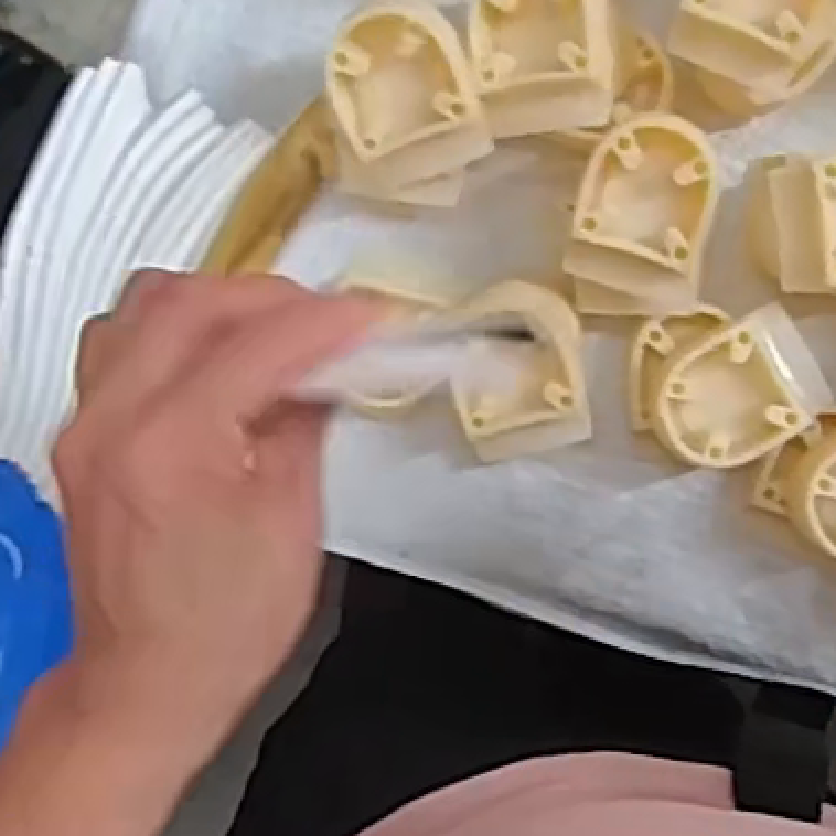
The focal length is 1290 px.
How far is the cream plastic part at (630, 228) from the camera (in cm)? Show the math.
Endpoints: (642, 113), (642, 317)
Actual size ≈ 7.4 cm
Size in pixels = 317 - 113 = 204 px
Depth = focal length * actual size / size in pixels = 1290 * 7.4 / 204 = 46.8 cm
